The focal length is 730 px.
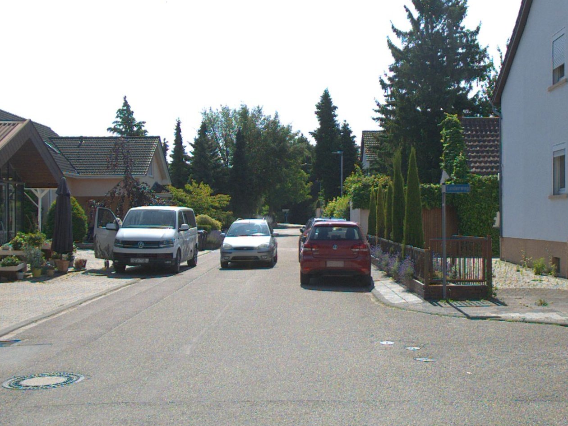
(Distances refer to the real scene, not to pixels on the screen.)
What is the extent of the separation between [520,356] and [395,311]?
4.32 metres

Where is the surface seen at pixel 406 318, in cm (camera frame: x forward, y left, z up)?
(1151, -195, -160)

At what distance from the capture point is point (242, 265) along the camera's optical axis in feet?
79.9

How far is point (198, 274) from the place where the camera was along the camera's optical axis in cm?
2097

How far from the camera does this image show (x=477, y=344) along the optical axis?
9097mm

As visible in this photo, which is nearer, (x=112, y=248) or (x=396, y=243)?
(x=396, y=243)

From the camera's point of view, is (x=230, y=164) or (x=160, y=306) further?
(x=230, y=164)

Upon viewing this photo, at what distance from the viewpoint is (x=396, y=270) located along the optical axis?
709 inches

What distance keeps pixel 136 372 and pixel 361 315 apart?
5.14 m

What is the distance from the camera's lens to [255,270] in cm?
2199

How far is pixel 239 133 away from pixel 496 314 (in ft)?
174

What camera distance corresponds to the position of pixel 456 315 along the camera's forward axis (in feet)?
39.9

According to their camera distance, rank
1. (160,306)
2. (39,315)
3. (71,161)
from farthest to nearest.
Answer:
1. (71,161)
2. (160,306)
3. (39,315)

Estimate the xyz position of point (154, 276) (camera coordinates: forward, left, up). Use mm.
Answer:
(20837, 3695, -1734)

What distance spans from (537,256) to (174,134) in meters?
44.1

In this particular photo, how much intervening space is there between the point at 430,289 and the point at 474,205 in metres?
14.8

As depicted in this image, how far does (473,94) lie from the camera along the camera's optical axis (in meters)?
52.6

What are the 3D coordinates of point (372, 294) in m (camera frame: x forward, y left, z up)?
(15.72, -1.92, -1.69)

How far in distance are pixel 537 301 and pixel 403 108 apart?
142 ft

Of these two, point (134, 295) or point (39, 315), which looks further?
point (134, 295)

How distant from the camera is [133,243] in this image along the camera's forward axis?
2139cm

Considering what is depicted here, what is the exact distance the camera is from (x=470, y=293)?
14088 millimetres

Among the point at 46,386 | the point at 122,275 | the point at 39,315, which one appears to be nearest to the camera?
the point at 46,386
